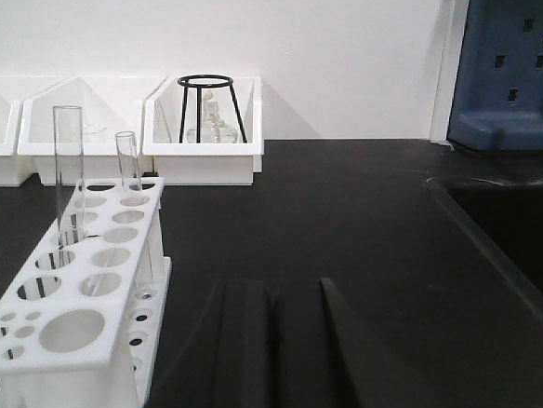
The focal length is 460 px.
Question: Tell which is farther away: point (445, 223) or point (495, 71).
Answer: point (495, 71)

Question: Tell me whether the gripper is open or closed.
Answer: I can't tell for sure, because the gripper's jaws aren't clearly visible in the dark area at the bottom of the photo.

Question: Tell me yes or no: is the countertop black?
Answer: Yes, the countertop is black.

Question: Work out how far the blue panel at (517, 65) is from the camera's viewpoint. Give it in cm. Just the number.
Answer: 76.9

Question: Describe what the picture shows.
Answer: A black countertop holds a white rack with round holes and two clear glass tubes in it, with white trays, a black ring stand and clear glassware behind it and a blue object at the right.

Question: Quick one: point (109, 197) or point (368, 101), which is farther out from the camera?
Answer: point (368, 101)

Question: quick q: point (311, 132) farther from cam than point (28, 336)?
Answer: Yes.

